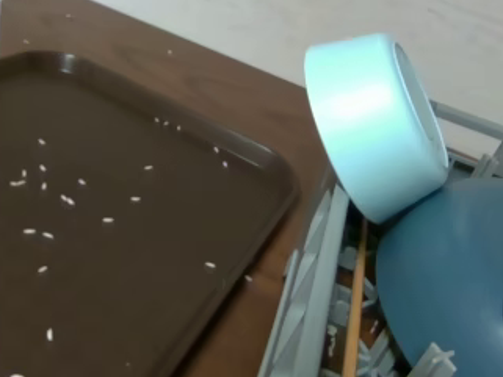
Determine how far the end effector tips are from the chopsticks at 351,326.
approx. 22.6 centimeters

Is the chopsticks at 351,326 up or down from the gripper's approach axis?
down

